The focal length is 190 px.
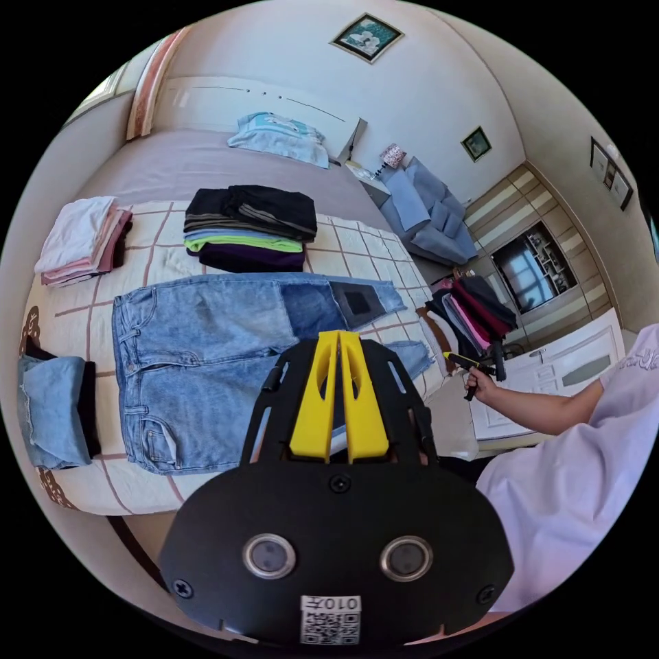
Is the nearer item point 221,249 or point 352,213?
point 221,249

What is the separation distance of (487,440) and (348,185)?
333.1 cm

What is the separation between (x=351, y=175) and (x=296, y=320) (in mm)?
1784

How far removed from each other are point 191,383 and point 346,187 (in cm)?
164.1

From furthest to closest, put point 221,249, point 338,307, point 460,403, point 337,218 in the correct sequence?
point 460,403 > point 337,218 > point 338,307 > point 221,249

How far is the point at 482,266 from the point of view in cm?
312.8

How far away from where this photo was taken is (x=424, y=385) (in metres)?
0.777

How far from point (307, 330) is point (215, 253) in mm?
372

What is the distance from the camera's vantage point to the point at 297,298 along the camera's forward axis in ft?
2.008

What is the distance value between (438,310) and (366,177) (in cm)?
197.1

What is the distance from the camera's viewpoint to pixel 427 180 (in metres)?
1.962

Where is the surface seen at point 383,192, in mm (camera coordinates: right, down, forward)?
(631, -1725, 1909)

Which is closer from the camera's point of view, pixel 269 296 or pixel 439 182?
pixel 269 296

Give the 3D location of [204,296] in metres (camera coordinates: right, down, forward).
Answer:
(-0.350, -0.107, 0.458)

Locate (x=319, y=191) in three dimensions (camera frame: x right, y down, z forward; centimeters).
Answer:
(-7.6, -91.4, 103.1)

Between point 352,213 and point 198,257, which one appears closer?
point 198,257

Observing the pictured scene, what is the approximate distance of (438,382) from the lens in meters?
0.839

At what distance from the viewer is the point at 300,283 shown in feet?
2.100

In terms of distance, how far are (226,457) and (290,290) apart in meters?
0.510

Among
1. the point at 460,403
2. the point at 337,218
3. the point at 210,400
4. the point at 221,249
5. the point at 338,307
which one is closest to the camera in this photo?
the point at 210,400

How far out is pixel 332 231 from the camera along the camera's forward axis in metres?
0.886

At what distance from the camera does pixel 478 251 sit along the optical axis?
3.118 meters

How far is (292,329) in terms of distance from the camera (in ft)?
1.835
